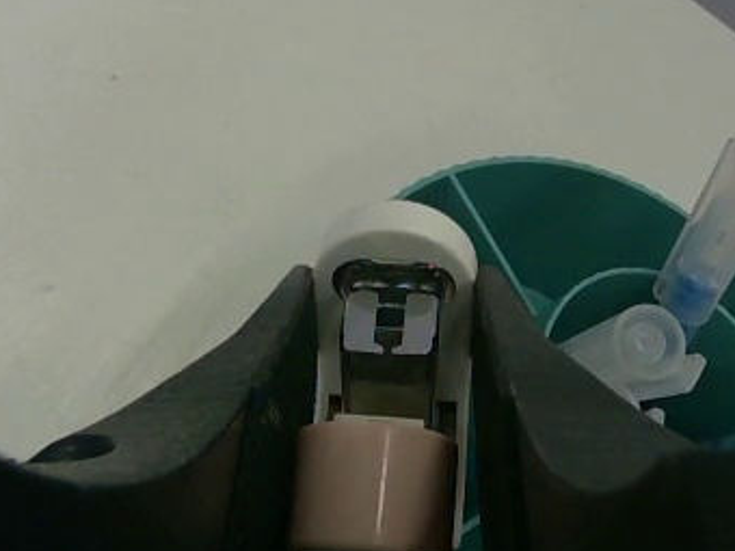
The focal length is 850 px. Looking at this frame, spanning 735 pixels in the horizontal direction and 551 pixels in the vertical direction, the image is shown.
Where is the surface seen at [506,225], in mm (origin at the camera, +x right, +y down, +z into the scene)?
(41, -15, 245)

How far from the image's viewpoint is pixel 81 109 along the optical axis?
29.2cm

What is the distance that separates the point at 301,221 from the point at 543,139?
0.12m

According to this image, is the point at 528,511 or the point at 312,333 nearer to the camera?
the point at 528,511

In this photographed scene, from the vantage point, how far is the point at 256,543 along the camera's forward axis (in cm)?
9.6

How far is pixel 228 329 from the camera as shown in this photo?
27.6cm

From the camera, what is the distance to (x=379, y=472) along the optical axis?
112 millimetres

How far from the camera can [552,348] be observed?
3.92 inches

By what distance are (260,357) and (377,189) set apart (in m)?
0.22

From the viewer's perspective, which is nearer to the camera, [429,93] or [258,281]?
[258,281]

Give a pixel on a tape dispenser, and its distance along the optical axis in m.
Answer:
(377, 485), 0.112 m

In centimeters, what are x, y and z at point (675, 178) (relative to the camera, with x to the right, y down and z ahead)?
(13.9, -4.4, 36.9)

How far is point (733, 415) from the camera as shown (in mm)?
189

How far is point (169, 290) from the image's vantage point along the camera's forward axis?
0.28 metres

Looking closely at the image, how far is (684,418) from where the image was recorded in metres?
0.20

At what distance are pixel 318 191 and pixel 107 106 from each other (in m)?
0.08

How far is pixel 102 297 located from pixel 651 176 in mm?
235

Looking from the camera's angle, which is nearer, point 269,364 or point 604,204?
point 269,364
